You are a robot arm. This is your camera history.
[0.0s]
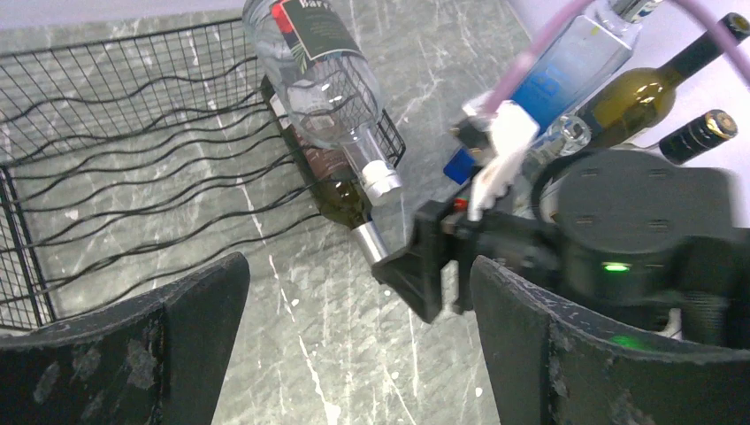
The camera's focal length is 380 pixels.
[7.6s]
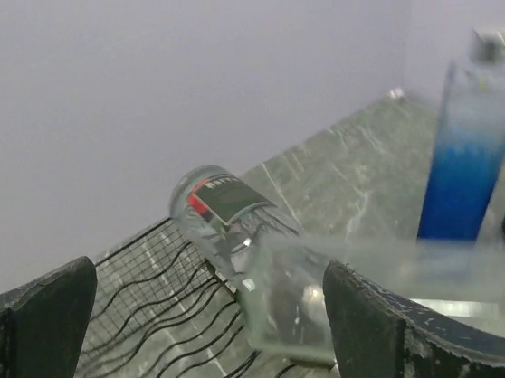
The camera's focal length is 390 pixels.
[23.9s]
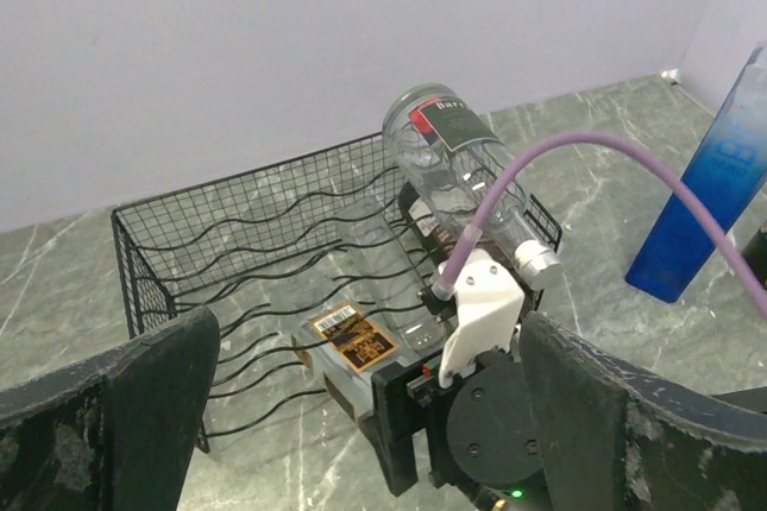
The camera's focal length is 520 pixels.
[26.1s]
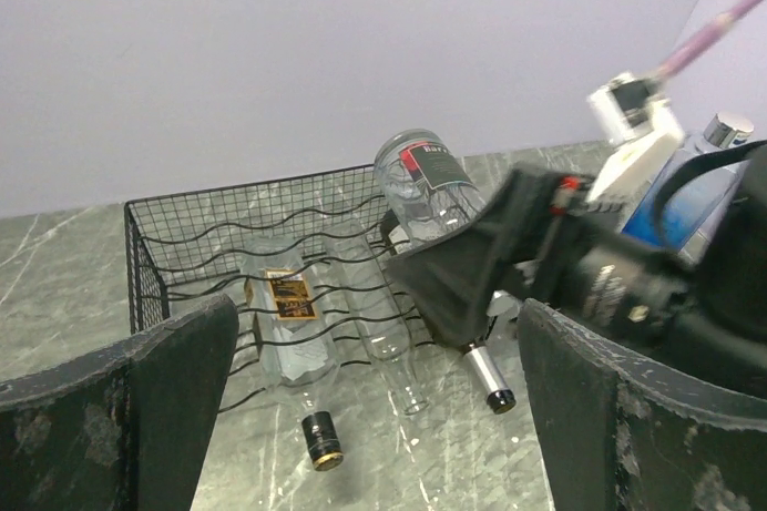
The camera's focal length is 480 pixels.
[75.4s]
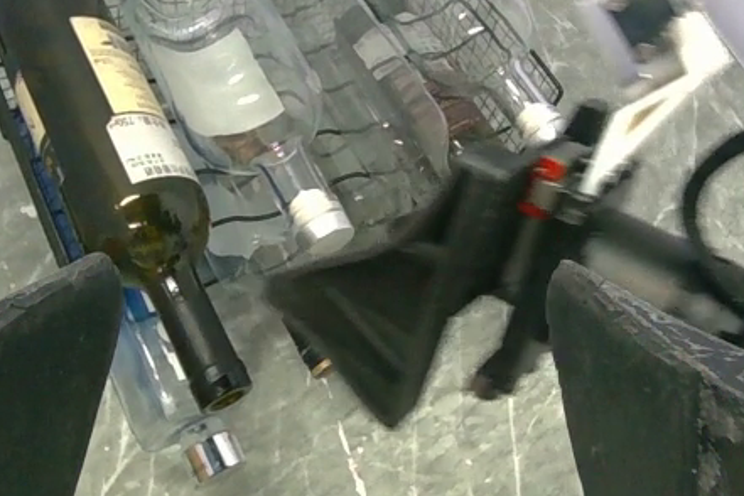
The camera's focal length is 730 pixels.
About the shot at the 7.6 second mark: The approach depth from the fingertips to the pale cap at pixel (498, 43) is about 21.9 cm.
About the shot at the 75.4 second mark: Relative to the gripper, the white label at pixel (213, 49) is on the left.
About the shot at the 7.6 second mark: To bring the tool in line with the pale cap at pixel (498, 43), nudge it right.
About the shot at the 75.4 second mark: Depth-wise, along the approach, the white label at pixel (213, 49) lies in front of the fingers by 30.8 cm.
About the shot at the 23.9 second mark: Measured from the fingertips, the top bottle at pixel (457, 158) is 32.5 cm away.
